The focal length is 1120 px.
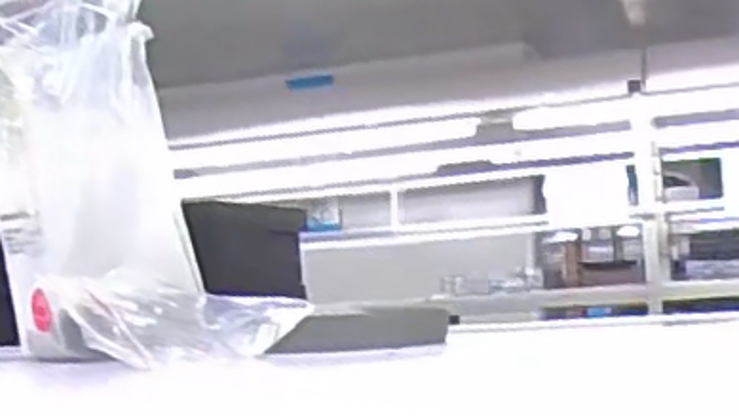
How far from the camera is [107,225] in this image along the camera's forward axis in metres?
0.630

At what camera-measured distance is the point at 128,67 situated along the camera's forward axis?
0.646m

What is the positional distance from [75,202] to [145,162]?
6.3 centimetres

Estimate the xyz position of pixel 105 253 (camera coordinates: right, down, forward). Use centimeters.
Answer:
(-15.0, 2.6, 62.7)

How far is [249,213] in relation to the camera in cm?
292.7

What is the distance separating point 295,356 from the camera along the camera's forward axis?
1.951 feet

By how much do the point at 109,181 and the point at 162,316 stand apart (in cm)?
8.3

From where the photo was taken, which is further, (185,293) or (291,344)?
(185,293)

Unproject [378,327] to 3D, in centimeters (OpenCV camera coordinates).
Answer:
(0.5, 6.7, 62.1)

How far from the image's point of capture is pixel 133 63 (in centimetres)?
64.9

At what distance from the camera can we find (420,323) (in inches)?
24.97

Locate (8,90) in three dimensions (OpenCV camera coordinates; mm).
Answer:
(-208, -68, 637)

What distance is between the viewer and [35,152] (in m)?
0.621

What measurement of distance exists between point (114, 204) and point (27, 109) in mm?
72

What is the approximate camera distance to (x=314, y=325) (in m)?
0.599

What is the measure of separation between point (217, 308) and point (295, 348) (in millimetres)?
95

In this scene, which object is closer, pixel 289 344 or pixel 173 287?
pixel 289 344

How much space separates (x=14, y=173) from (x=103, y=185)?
0.179ft

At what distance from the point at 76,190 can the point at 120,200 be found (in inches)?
1.36

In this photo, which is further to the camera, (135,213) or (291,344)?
(135,213)

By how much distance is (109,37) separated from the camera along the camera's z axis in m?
0.625
